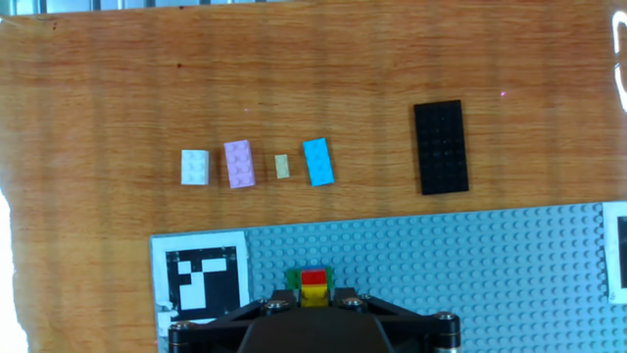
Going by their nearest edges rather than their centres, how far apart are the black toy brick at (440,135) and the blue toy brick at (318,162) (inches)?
~2.4 inches.

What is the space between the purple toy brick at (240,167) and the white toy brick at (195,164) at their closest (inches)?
~0.5 inches.

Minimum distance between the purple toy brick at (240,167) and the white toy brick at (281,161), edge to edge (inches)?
~0.6 inches.

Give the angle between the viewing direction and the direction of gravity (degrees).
~2°.

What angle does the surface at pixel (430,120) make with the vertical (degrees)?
~88°.

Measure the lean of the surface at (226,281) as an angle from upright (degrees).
~89°.

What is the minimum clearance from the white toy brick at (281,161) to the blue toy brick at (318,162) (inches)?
~0.5 inches.

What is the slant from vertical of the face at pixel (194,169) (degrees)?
~88°.

